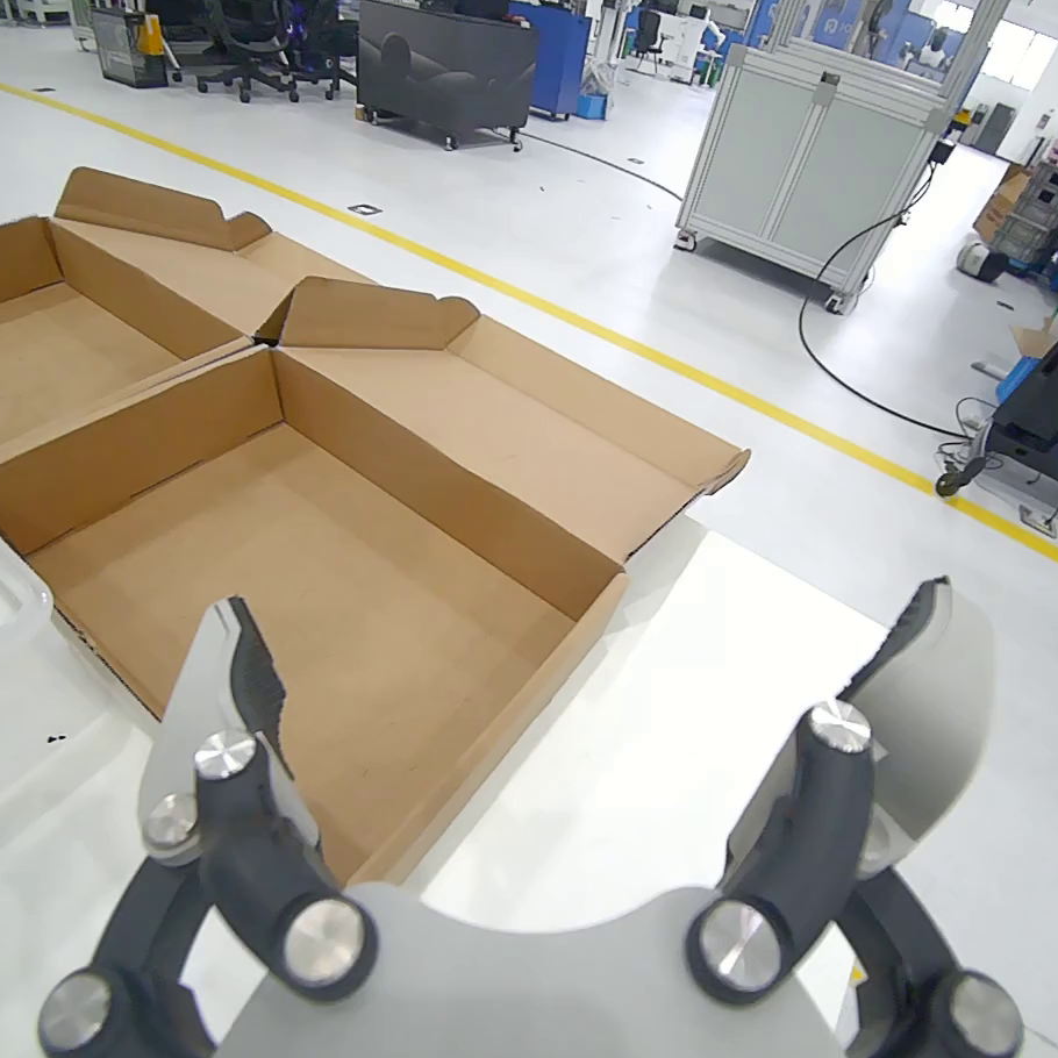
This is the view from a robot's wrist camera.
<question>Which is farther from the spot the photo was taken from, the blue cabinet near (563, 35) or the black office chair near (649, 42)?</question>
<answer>The black office chair.</answer>
